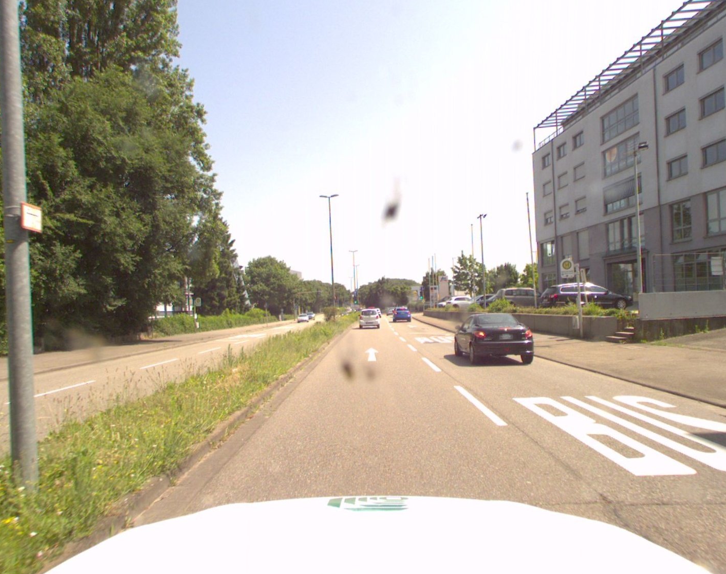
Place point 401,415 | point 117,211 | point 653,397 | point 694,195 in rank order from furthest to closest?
point 694,195
point 117,211
point 653,397
point 401,415

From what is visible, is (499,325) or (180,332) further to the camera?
(180,332)

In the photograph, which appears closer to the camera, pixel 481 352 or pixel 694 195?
pixel 481 352

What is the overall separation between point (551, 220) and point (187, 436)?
53.4m

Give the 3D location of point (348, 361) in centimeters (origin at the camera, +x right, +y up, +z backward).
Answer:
(-45, -220, -1464)

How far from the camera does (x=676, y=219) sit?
33726mm

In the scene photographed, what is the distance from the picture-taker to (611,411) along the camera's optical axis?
7.09m

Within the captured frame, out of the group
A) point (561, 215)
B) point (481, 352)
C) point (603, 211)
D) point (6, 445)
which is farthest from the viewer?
point (561, 215)

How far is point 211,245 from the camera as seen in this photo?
3190 cm

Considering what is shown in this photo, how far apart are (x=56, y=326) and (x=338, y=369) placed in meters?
19.3

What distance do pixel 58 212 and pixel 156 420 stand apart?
22.8 metres

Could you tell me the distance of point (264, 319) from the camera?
7630 cm

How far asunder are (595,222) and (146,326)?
37.8m

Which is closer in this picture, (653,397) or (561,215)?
(653,397)

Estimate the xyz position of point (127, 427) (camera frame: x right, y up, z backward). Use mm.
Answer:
(-2620, -1545, -5478)

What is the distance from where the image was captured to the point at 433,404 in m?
7.83

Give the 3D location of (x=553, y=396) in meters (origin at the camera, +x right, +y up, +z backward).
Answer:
(3.20, -1.83, -8.36)

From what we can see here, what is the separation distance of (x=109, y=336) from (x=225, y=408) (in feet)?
87.0

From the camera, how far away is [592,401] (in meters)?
7.80

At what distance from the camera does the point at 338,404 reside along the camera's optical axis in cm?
800

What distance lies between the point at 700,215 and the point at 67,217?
115 feet

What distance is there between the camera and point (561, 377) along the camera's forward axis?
1054 centimetres

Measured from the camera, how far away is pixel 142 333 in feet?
115
